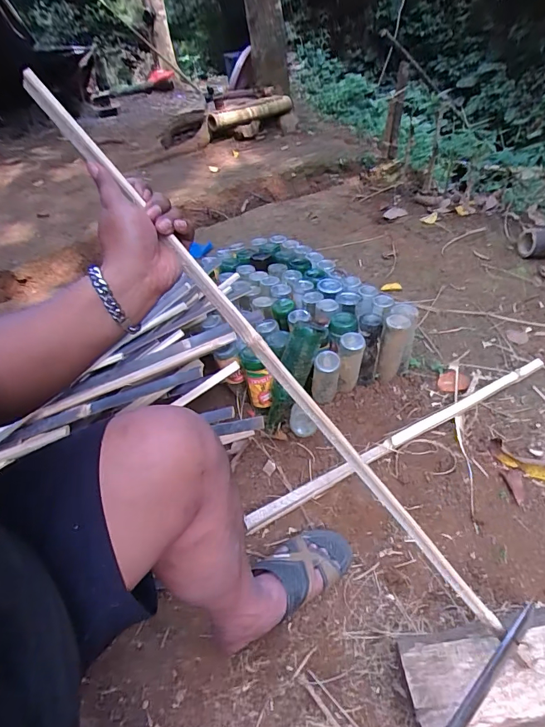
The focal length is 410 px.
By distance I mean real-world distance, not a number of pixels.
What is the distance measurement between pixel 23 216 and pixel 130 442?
8.545 feet

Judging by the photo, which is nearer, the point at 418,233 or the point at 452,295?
the point at 452,295

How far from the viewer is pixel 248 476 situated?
932 mm

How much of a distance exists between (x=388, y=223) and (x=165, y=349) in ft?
4.553

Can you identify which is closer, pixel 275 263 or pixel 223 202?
pixel 275 263

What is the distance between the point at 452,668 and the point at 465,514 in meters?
0.320

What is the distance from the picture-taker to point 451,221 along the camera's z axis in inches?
71.75

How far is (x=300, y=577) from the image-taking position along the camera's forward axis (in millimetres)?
715

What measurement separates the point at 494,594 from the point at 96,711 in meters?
0.684

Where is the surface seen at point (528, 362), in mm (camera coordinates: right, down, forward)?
(691, -2, 1114)

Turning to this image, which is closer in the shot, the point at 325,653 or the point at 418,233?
the point at 325,653

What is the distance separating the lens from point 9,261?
2.086m

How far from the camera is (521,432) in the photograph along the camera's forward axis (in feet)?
3.146

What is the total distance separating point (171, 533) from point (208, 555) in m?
0.067

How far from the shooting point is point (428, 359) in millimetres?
1159

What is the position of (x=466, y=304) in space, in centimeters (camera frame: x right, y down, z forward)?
(63.2, -19.4, 134.7)

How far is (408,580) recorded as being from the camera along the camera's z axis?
75.2cm

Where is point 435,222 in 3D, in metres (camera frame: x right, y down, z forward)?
(0.718, -0.620, 1.818)

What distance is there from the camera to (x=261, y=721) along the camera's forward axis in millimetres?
634

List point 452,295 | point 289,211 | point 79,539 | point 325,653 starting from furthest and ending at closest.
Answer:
point 289,211 > point 452,295 > point 325,653 > point 79,539

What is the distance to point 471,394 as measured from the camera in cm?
104.1

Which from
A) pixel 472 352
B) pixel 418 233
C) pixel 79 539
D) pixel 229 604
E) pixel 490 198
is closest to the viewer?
pixel 79 539

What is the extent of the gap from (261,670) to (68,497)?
19.44 inches
